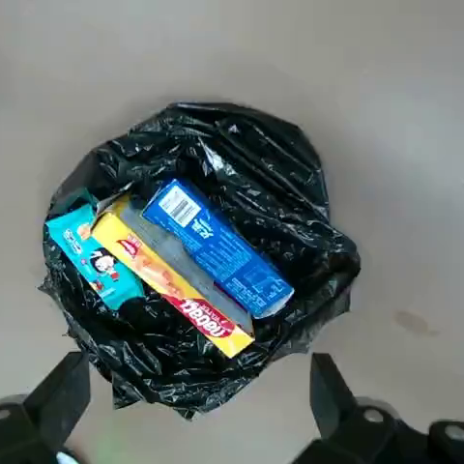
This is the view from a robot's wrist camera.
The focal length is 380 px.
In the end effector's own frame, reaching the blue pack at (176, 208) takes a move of 40 mm left, 52 mm up and 217 mm forward.
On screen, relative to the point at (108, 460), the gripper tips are higher.
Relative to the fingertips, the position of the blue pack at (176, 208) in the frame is higher.
